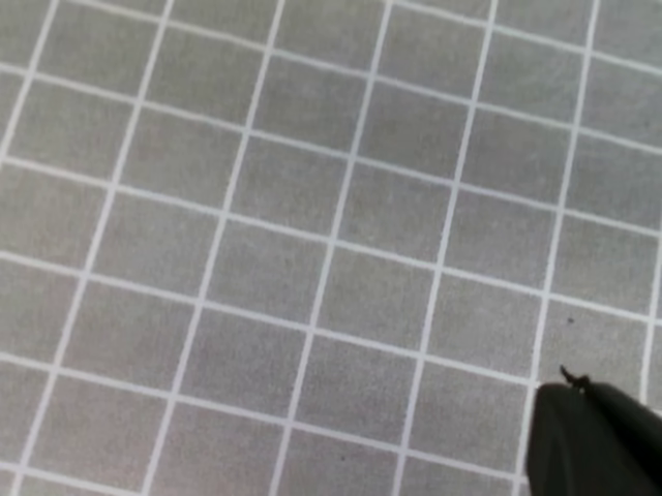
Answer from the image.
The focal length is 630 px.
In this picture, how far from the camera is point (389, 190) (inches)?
Its depth is about 11.1 in.
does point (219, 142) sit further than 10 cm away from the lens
yes
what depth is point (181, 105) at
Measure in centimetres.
28.7 cm, roughly.
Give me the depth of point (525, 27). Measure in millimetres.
Looks like 302 mm.
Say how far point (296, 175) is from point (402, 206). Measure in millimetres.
About 49 mm.
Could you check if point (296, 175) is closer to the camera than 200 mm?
no
